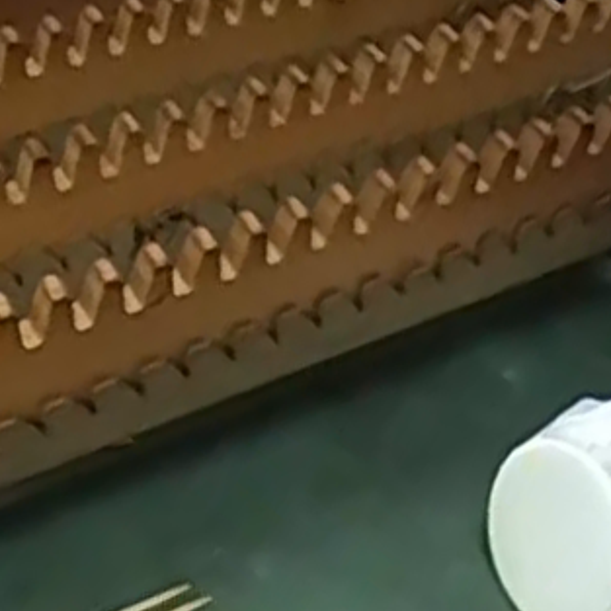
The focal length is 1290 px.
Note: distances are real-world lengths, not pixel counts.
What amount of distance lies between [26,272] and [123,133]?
2.03 inches

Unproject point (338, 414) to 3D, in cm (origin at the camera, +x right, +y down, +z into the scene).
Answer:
(1.1, 3.5, 41.0)

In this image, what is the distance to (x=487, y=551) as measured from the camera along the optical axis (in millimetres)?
372

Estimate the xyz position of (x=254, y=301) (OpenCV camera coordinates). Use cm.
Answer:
(-1.4, -0.1, 37.1)

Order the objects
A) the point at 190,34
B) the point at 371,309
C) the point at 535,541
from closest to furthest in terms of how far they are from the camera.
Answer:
the point at 535,541, the point at 371,309, the point at 190,34

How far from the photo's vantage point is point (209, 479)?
38.8 cm

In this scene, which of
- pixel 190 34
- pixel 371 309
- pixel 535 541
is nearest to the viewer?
pixel 535 541

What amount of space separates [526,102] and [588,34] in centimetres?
3.2

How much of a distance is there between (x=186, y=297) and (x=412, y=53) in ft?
0.395

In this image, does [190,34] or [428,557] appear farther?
[190,34]

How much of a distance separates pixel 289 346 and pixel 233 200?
0.056 metres

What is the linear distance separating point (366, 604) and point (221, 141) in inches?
5.73

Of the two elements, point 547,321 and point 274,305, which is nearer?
point 274,305

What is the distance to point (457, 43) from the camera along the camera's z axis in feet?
1.388

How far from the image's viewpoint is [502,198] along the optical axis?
15.55 inches

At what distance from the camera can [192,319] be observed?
361 millimetres

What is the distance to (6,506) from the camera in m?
0.377

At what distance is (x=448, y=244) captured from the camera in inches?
15.65

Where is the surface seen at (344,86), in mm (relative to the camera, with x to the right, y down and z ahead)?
(12, -69, 409)

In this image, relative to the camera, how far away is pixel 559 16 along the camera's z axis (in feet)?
1.426

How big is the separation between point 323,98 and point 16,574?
0.558 ft

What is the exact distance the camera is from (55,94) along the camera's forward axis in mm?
424

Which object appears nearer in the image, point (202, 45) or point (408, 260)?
point (408, 260)
